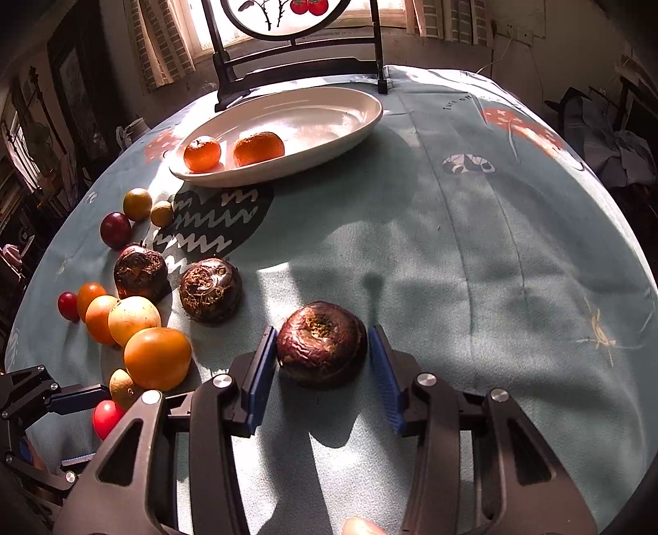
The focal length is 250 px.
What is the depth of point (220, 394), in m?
0.068
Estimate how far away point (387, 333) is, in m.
0.122
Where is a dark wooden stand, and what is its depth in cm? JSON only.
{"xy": [296, 70], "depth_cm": 41.1}
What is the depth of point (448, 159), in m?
0.197
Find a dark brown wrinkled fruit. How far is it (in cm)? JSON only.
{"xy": [323, 342], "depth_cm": 10.7}
